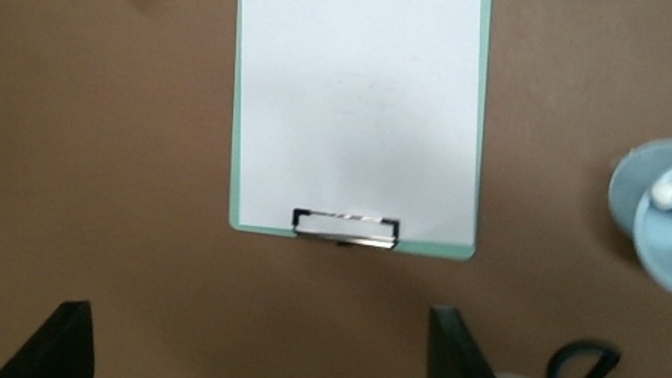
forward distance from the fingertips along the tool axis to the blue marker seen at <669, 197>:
16.2 centimetres
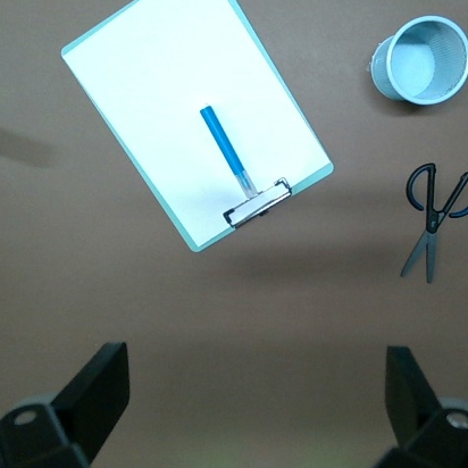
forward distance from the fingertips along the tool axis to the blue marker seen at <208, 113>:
40.3 centimetres
